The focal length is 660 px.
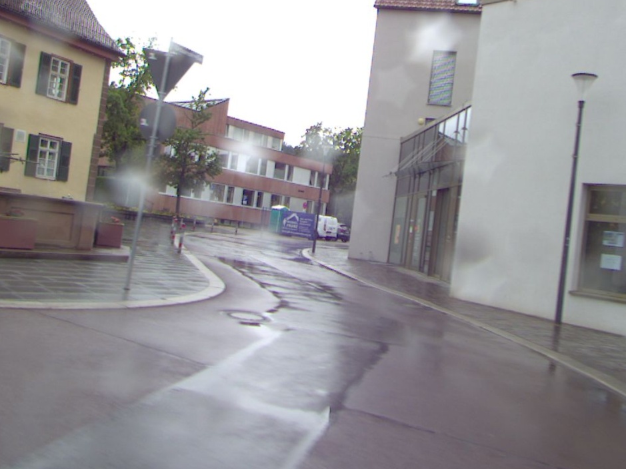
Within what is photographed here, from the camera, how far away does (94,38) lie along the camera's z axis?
2659 cm

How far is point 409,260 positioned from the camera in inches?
986

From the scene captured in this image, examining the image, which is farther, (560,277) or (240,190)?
(240,190)

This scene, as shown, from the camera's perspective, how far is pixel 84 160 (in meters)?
26.9

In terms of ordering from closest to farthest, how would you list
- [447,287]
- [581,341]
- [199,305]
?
[199,305], [581,341], [447,287]

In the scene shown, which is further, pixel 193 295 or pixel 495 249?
pixel 495 249

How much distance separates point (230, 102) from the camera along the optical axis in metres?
66.8

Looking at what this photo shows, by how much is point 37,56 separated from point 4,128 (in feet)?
9.88

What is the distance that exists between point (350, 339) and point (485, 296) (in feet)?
45.1

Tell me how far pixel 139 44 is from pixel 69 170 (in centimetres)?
1322

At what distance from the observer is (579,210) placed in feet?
46.8

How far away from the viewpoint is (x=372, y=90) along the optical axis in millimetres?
28988

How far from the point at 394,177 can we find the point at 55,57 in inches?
581

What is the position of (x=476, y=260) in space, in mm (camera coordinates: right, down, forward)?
(3902, 580, 15984)

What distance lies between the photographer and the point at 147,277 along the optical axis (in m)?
11.5

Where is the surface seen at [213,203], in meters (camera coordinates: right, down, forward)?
(-9.35, -2.82, 61.33)

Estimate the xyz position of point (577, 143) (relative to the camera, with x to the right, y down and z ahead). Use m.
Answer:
(5.71, -1.90, 14.36)

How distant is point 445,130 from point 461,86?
708cm

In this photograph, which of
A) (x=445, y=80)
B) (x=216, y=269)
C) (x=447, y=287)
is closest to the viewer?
(x=216, y=269)

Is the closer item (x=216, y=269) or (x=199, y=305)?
(x=199, y=305)

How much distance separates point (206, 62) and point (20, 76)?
54.3 feet

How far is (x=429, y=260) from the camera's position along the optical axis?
22174 millimetres

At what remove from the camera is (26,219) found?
11.4 metres
